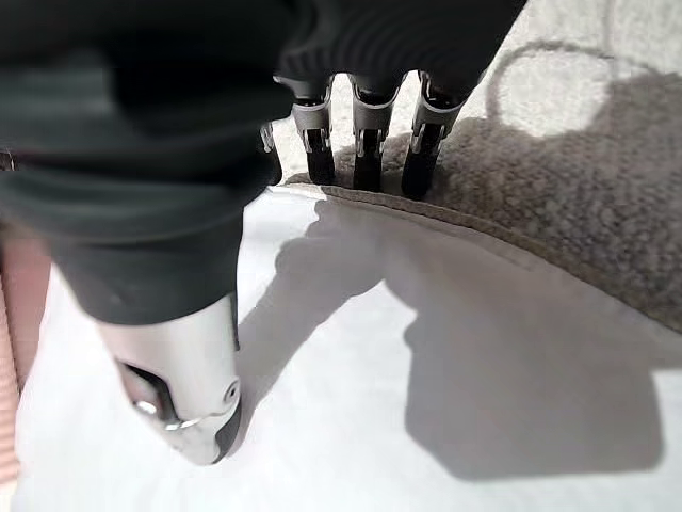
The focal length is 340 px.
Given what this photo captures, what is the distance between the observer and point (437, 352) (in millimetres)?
126

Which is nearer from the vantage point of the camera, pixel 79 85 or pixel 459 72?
pixel 79 85

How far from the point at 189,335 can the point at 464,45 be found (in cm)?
10.3

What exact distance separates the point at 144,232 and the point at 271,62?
0.128 ft

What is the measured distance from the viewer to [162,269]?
2.99 inches

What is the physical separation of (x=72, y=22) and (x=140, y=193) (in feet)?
0.08

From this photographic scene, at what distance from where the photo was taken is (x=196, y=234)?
7.2 cm

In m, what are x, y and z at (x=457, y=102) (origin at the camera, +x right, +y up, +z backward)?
(0.048, 0.061, -0.122)

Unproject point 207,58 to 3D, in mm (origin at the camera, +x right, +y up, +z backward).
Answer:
(-18, 34, -53)

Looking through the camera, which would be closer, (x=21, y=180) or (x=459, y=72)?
(x=21, y=180)

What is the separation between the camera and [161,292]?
0.08 metres

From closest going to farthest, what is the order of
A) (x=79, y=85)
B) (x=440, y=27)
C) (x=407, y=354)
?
1. (x=79, y=85)
2. (x=440, y=27)
3. (x=407, y=354)

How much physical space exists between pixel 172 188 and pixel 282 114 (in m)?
0.03

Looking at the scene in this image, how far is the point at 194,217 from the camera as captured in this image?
0.07 metres

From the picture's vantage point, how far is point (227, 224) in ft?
0.25

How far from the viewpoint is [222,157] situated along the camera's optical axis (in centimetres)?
6.5

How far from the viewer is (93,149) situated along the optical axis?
2.08 inches

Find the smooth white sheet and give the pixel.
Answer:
[352,373]
